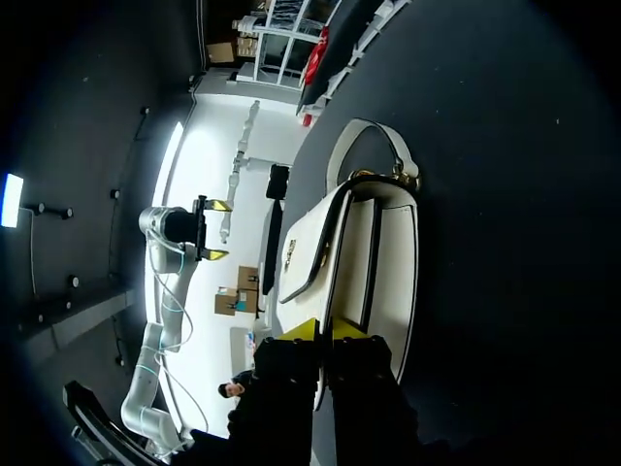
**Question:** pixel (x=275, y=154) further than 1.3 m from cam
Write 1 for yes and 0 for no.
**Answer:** 1

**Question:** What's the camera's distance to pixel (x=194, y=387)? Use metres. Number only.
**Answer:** 2.37

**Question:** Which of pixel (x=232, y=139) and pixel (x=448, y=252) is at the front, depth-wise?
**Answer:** pixel (x=448, y=252)

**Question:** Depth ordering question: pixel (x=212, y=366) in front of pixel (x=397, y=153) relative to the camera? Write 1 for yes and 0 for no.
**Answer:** 0

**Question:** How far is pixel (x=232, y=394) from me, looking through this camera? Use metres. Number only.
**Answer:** 1.73

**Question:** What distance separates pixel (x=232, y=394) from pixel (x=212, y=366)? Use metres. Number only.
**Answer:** 1.15

